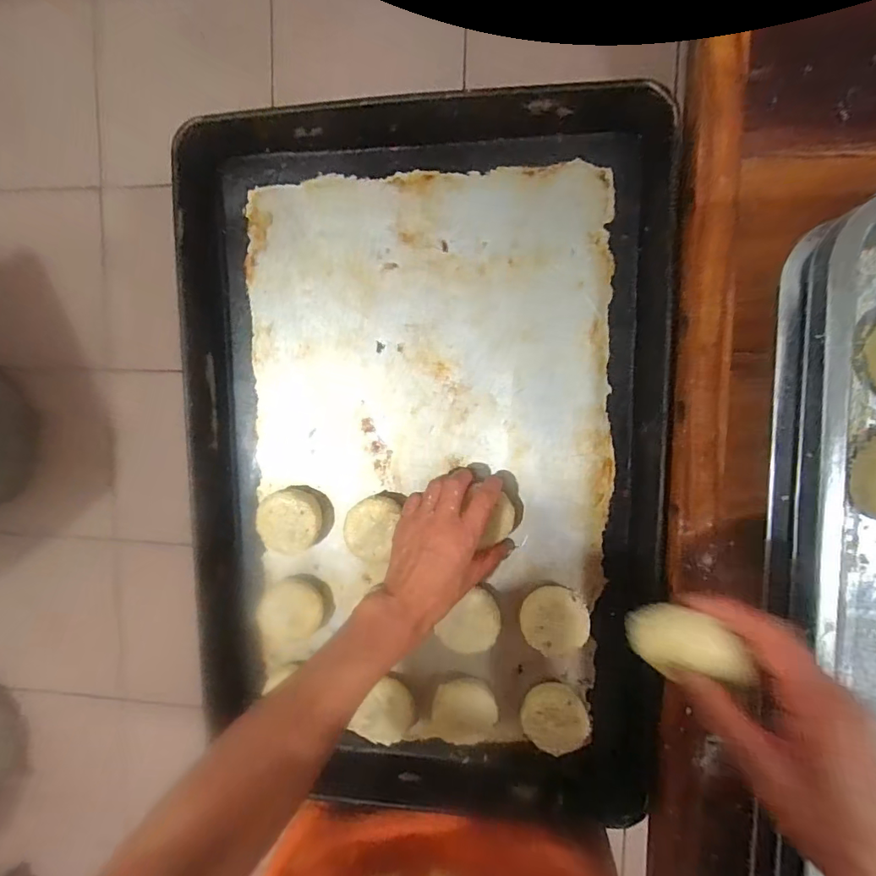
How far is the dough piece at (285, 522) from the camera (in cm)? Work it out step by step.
Edges: (255, 521), (322, 521)
Real span ≈ 6.5 cm
Span in pixels = 322 - 255 = 67 px
Focal length ≈ 490 px
Distance from the camera = focal length · real span / span in pixels = 490 · 6.5 / 67 = 47.5 cm
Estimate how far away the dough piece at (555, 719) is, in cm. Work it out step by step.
Edges: (555, 681), (555, 756)
Real span ≈ 6.9 cm
Span in pixels = 756 - 681 = 75 px
Distance from the camera = focal length · real span / span in pixels = 490 · 6.9 / 75 = 45.1 cm
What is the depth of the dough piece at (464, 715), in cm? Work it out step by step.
Edges: (430, 711), (498, 711)
Real span ≈ 6.5 cm
Span in pixels = 498 - 430 = 68 px
Distance from the camera = focal length · real span / span in pixels = 490 · 6.5 / 68 = 46.8 cm
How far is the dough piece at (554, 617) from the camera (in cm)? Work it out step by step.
Edges: (554, 584), (554, 658)
Real span ≈ 6.7 cm
Span in pixels = 658 - 584 = 74 px
Distance from the camera = focal length · real span / span in pixels = 490 · 6.7 / 74 = 44.4 cm
